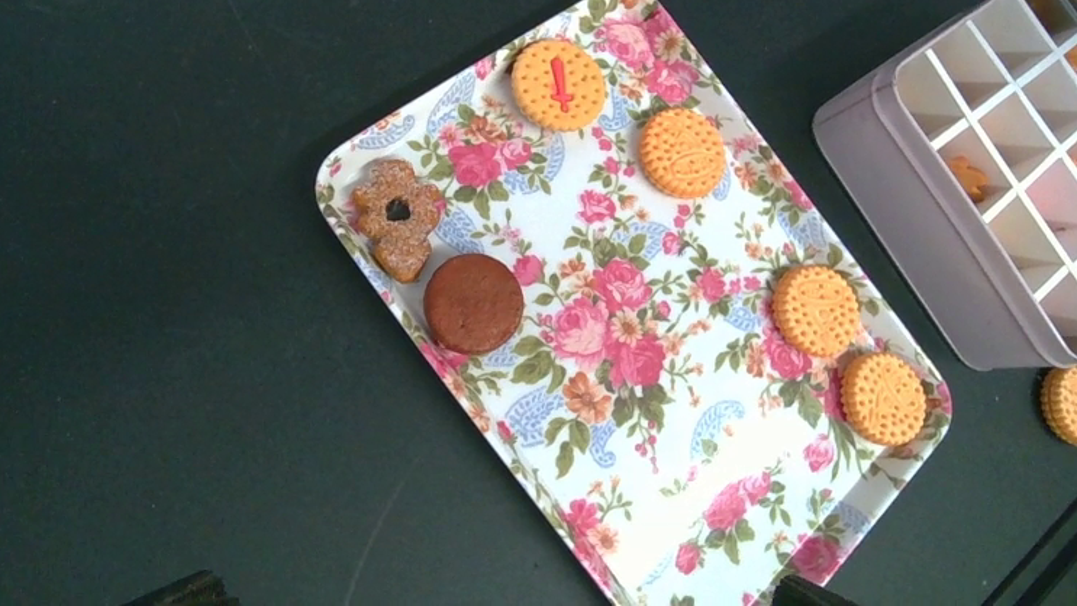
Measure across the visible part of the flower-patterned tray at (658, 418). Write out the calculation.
True size ≈ 29.6 cm
Opposite edges: (463, 71), (834, 570)
Size in the image = √((834 − 463)² + (570 − 71)²) = 622 px
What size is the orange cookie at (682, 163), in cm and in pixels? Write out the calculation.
True size ≈ 4.7 cm
Opposite edges: (682, 109), (682, 197)
Size in the image = 197 − 109 = 88 px
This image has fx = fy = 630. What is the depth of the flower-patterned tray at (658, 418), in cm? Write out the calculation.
Depth = focal length × true size / size in the image = 630 × 29.6 / 622 = 30.0 cm
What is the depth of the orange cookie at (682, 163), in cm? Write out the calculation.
Depth = focal length × true size / size in the image = 630 × 4.7 / 88 = 33.6 cm
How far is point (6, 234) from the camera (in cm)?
25.2
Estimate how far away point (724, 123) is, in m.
0.342
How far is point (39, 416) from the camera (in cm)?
24.3
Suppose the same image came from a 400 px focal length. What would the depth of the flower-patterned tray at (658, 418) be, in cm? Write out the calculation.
Depth = focal length × true size / size in the image = 400 × 29.6 / 622 = 19.0 cm
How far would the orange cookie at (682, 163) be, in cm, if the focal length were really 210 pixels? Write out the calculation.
Depth = focal length × true size / size in the image = 210 × 4.7 / 88 = 11.2 cm
